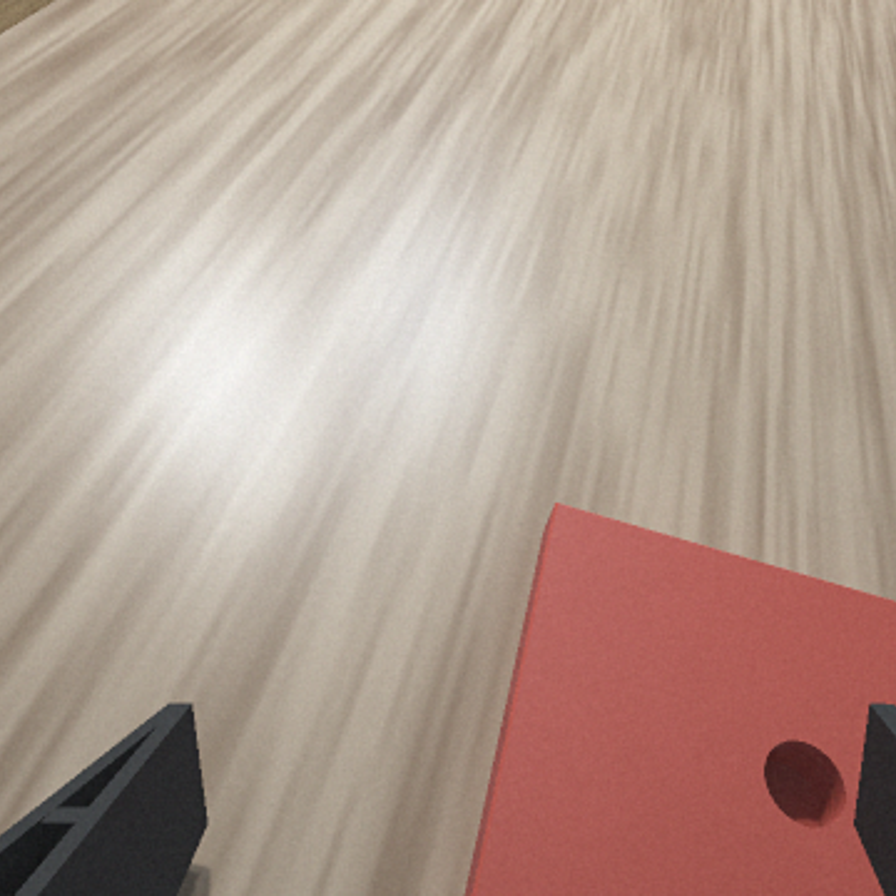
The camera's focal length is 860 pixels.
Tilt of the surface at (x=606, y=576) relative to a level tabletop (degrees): 0
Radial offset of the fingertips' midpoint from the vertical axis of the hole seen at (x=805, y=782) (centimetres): 4
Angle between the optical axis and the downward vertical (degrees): 41
